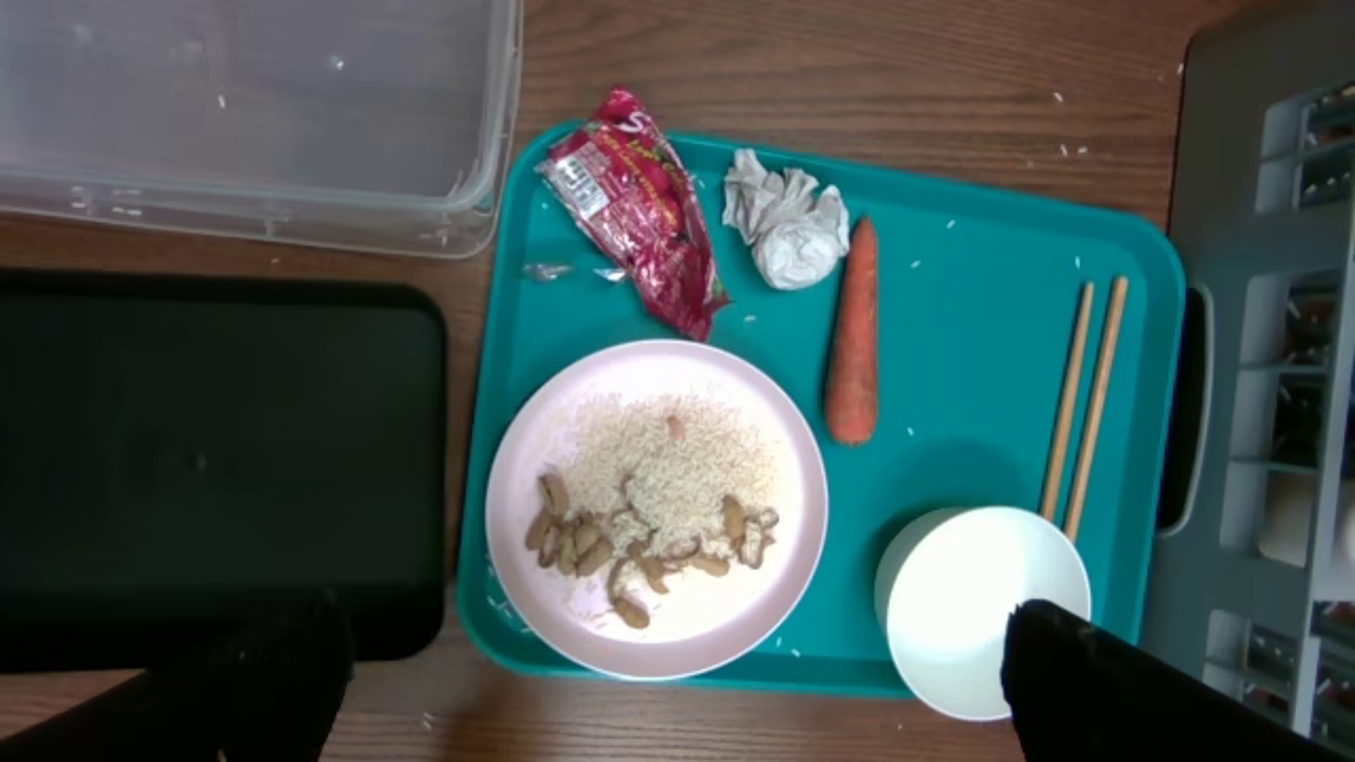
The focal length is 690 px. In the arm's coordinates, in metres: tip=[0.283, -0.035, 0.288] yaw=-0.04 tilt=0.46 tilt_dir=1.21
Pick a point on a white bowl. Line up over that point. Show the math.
White bowl: at (977, 559)
Spot straight below the gripper: (593, 433)
Error right in the image ≈ 0.221 m
Error up in the image ≈ -0.072 m
Image right, in the arm's axes = (cos(yaw), sin(yaw)) = (cos(-0.04), sin(-0.04)) = (0.999, -0.040)
Image up, in the arm's axes = (-sin(yaw), cos(yaw)) = (0.040, 0.999)
Move = error right × image right + error up × image up = 0.221 × (0.999, -0.040) + (-0.072) × (0.040, 0.999) = (0.218, -0.081) m
Goal = tip + move = (0.283, -0.035) + (0.218, -0.081) = (0.501, -0.116) m
Length of the move = √(0.218² + (-0.081)²) = 0.233 m
Lined up already (within 0.02 m)? 0.233 ≥ 0.02, so no
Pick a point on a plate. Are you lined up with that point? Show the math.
Plate: at (716, 614)
Spot straight below the gripper: (593, 433)
Error right in the image ≈ 0.071 m
Error up in the image ≈ -0.103 m
Image right, in the arm's axes = (cos(yaw), sin(yaw)) = (cos(-0.04), sin(-0.04)) = (0.999, -0.040)
Image up, in the arm's axes = (-sin(yaw), cos(yaw)) = (0.040, 0.999)
Move = error right × image right + error up × image up = 0.071 × (0.999, -0.040) + (-0.103) × (0.040, 0.999) = (0.067, -0.106) m
Goal = tip + move = (0.283, -0.035) + (0.067, -0.106) = (0.350, -0.141) m
Length of the move = √(0.067² + (-0.106)²) = 0.125 m
Lined up (within 0.02 m)? 0.125 ≥ 0.02, so no
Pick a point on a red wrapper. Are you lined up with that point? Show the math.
Red wrapper: at (615, 170)
Spot straight below the gripper: (593, 433)
Error right in the image ≈ 0.009 m
Error up in the image ≈ 0.141 m
Image right, in the arm's axes = (cos(yaw), sin(yaw)) = (cos(-0.04), sin(-0.04)) = (0.999, -0.040)
Image up, in the arm's axes = (-sin(yaw), cos(yaw)) = (0.040, 0.999)
Move = error right × image right + error up × image up = 0.009 × (0.999, -0.040) + 0.141 × (0.040, 0.999) = (0.015, 0.140) m
Goal = tip + move = (0.283, -0.035) + (0.015, 0.140) = (0.298, 0.105) m
Length of the move = √(0.015² + 0.140²) = 0.141 m
Lined up (within 0.02 m)? 0.141 ≥ 0.02, so no
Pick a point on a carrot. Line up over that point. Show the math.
Carrot: at (854, 367)
Spot straight below the gripper: (593, 433)
Error right in the image ≈ 0.143 m
Error up in the image ≈ 0.039 m
Image right, in the arm's axes = (cos(yaw), sin(yaw)) = (cos(-0.04), sin(-0.04)) = (0.999, -0.040)
Image up, in the arm's axes = (-sin(yaw), cos(yaw)) = (0.040, 0.999)
Move = error right × image right + error up × image up = 0.143 × (0.999, -0.040) + 0.039 × (0.040, 0.999) = (0.144, 0.033) m
Goal = tip + move = (0.283, -0.035) + (0.144, 0.033) = (0.427, -0.002) m
Length of the move = √(0.144² + 0.033²) = 0.148 m
Lined up already (within 0.02 m)? 0.148 ≥ 0.02, so no
